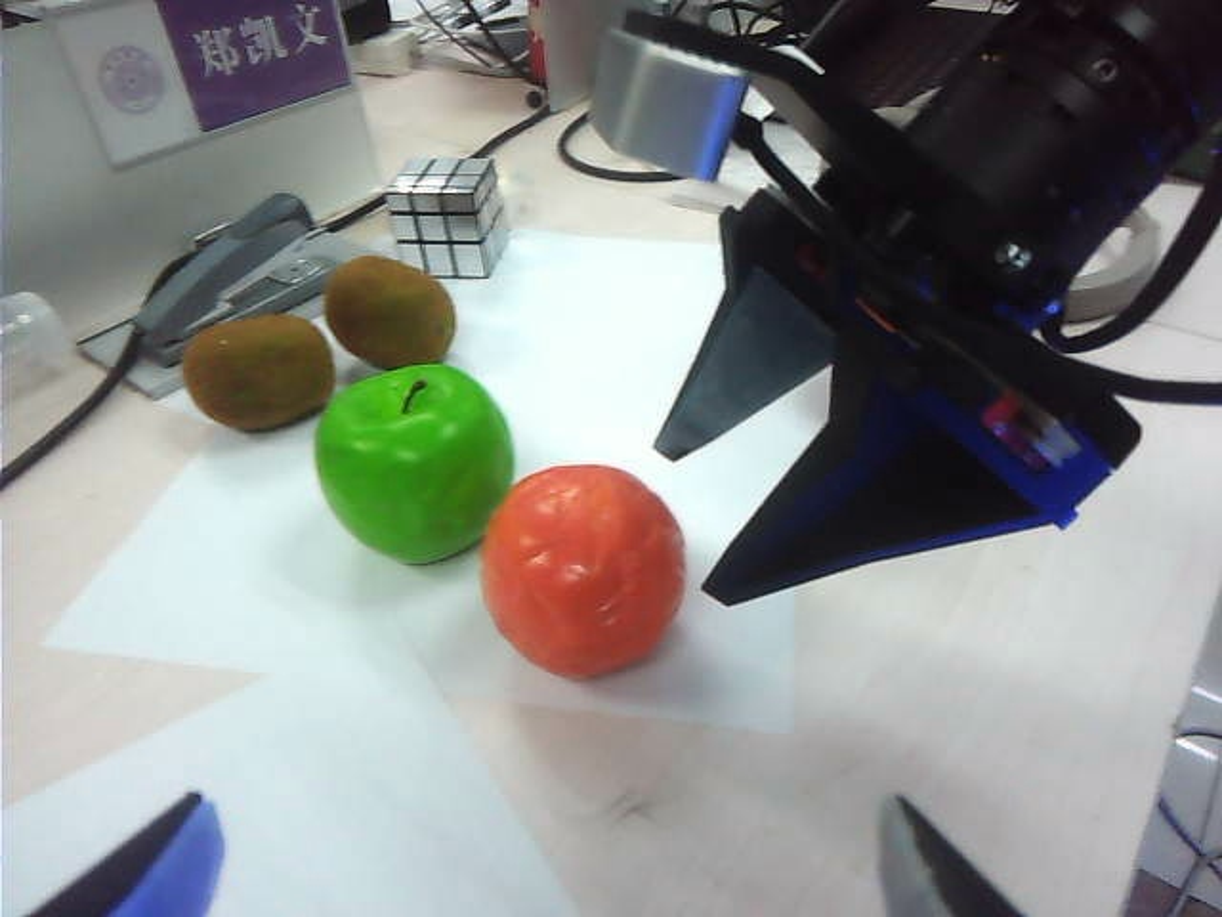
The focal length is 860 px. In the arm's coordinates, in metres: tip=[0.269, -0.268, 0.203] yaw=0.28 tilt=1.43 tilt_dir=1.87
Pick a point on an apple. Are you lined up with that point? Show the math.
Apple: at (413, 447)
Spot straight below the gripper: below the image
Error right in the image ≈ -0.087 m
Error up in the image ≈ 0.212 m
Image right, in the arm's axes = (cos(yaw), sin(yaw)) = (cos(0.28), sin(0.28)) = (0.961, 0.276)
Image up, in the arm's axes = (-sin(yaw), cos(yaw)) = (-0.276, 0.961)
Move = error right × image right + error up × image up = -0.087 × (0.961, 0.276) + 0.212 × (-0.276, 0.961) = (-0.142, 0.180) m
New position = tip + move = (0.269, -0.268) + (-0.142, 0.180) = (0.127, -0.088) m
Distance to move = √((-0.142)² + 0.180²) = 0.229 m
Lined up (within 0.02 m)? 0.229 ≥ 0.02, so no
